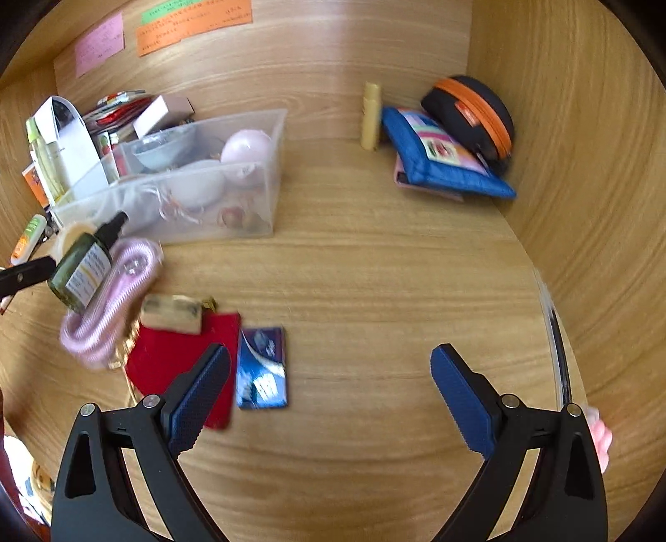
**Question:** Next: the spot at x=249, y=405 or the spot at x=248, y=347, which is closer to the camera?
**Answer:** the spot at x=249, y=405

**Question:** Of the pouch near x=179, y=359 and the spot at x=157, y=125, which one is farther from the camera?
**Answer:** the spot at x=157, y=125

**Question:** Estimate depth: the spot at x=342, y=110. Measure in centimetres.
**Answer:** about 34.0cm

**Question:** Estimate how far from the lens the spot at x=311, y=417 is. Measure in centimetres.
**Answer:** about 12.1cm

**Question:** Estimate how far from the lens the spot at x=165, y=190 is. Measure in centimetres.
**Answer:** about 16.3cm

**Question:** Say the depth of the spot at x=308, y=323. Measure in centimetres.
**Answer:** about 16.0cm

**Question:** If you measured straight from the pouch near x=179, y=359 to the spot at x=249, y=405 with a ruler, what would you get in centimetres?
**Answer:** about 5.2cm

